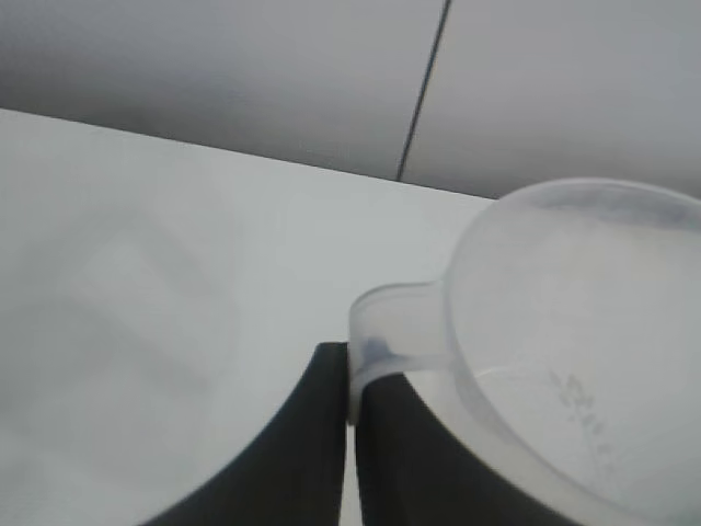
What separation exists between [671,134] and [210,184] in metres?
0.37

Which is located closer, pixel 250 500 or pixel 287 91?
pixel 250 500

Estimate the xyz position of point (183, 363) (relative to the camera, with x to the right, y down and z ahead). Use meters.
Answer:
(-0.104, 0.069, 0.340)

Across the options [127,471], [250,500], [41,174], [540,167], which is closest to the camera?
[250,500]

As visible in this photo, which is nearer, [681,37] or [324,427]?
[324,427]

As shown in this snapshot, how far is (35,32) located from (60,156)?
0.13 m

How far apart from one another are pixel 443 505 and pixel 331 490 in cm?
1.4

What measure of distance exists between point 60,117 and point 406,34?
34.2cm

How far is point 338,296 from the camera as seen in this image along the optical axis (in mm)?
374

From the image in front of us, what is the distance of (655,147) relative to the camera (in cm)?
48.3

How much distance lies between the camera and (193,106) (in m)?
0.51

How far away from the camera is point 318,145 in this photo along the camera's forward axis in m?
0.53

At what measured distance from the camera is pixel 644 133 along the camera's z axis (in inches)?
18.62

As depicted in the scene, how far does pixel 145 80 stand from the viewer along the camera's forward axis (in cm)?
49.0

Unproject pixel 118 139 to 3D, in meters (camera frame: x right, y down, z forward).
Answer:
(-0.180, -0.082, 0.430)

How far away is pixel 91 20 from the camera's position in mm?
444

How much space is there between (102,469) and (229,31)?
316 millimetres

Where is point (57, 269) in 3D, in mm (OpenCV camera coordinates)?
(-190, 13, 361)

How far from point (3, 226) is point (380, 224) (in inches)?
9.88

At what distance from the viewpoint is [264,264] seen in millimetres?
379

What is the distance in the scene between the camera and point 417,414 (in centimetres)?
9.0

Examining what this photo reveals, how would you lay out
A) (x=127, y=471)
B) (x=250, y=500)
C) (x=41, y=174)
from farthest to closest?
1. (x=41, y=174)
2. (x=127, y=471)
3. (x=250, y=500)

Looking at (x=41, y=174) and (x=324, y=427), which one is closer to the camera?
(x=324, y=427)
